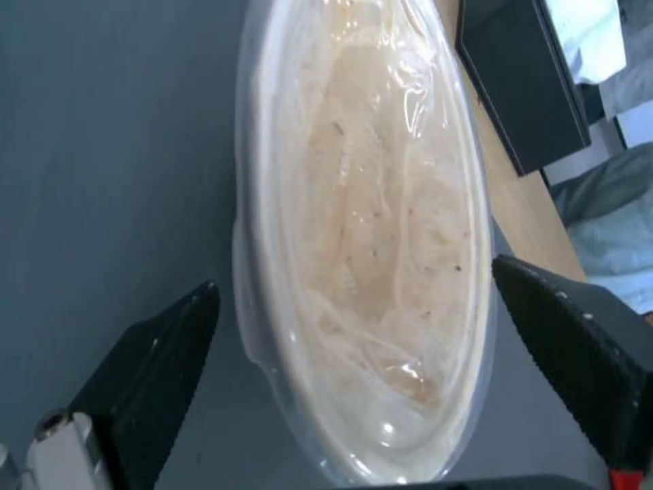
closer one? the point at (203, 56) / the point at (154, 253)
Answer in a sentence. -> Of the point at (203, 56) and the point at (154, 253), the one in front from the camera's view is the point at (154, 253).
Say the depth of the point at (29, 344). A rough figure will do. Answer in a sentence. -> The image puts the point at (29, 344) at a depth of 100 mm.
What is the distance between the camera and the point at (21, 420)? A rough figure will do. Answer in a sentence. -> The range from the camera to the point at (21, 420) is 96 mm.
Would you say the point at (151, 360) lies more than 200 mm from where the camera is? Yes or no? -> No.
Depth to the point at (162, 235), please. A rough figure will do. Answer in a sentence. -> From the look of it, the point at (162, 235) is 133 mm from the camera.
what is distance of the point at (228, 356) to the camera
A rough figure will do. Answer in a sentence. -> From where the picture was taken, the point at (228, 356) is about 142 mm away.
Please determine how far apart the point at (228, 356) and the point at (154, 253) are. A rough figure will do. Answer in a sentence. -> distance from the point at (228, 356) to the point at (154, 253) is roughly 43 mm
